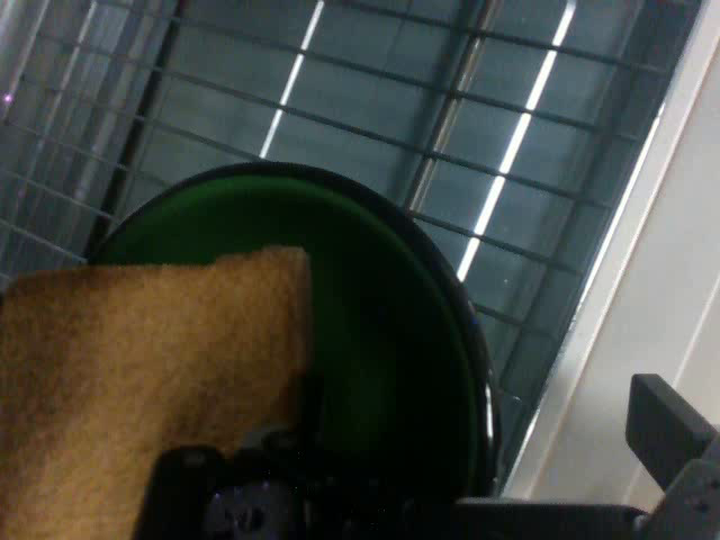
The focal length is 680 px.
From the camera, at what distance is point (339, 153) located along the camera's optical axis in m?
0.329

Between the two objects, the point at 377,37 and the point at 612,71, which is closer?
the point at 612,71

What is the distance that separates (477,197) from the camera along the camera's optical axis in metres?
0.291

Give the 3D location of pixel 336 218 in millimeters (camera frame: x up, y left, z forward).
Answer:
(17, 8, 225)

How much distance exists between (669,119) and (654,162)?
0.016 meters

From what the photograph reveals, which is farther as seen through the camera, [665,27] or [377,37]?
[377,37]

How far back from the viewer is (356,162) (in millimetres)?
325

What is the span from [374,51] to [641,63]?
0.121 metres

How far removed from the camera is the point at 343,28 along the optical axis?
33.6 cm

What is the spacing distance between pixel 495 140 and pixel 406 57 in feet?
0.206

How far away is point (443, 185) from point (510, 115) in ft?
0.136

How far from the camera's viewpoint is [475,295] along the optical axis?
28.9 centimetres

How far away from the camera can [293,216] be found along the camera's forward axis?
0.765 ft

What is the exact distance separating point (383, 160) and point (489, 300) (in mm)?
82

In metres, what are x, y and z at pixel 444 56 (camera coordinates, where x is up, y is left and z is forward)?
(0.096, -0.038, 0.309)

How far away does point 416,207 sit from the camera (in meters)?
0.307

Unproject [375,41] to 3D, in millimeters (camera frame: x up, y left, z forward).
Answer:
(110, -7, 329)

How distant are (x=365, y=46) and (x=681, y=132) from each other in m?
0.153

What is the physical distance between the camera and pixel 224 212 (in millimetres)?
242

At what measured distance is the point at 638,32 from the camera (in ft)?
0.904
